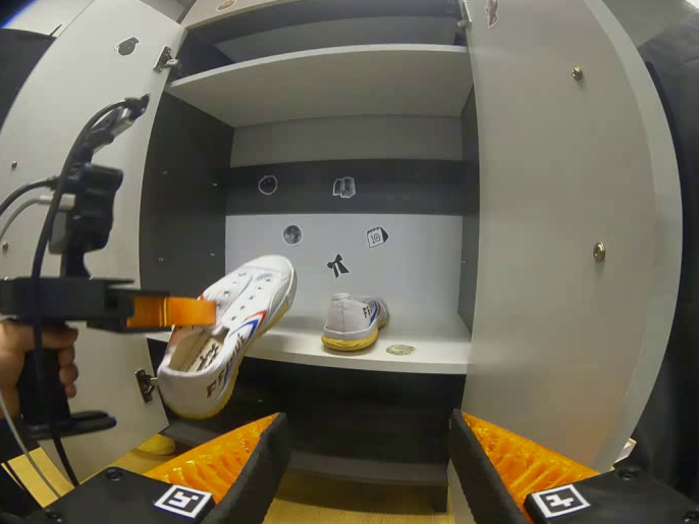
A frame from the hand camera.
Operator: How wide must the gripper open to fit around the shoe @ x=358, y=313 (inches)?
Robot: Approximately 2.9 inches.
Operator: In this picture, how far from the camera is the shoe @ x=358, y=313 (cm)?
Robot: Approximately 39.5 centimeters.
